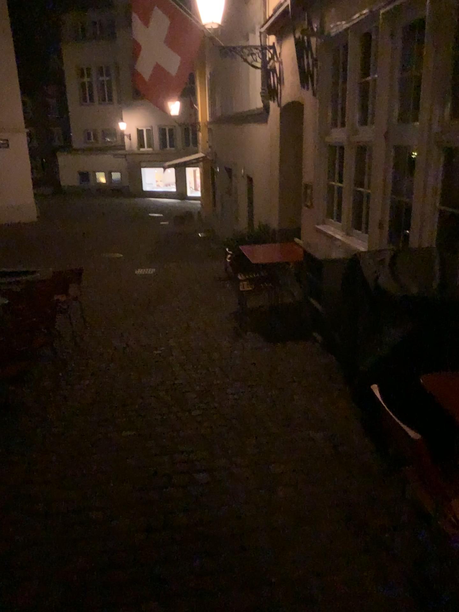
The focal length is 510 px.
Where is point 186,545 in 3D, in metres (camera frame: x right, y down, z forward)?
(-0.18, 1.08, 2.23)

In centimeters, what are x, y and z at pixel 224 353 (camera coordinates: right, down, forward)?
(-4, 52, 482)

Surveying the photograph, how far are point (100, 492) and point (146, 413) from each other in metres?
0.99

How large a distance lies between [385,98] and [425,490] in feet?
11.4

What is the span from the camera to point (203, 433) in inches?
130

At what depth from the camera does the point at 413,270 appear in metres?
2.96

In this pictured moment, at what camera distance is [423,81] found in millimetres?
3533

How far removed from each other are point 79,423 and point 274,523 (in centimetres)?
173

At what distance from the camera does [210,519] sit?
2410mm

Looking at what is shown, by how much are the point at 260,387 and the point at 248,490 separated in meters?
1.40

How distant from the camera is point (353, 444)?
9.93 ft

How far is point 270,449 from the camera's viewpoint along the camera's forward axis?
303cm

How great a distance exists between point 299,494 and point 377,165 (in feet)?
9.99

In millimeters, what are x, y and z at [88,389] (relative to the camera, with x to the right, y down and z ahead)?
(-1136, 733, 4121)

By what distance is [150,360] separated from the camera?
470 centimetres

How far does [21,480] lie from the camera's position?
2.80 metres

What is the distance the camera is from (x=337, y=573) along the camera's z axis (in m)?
2.01
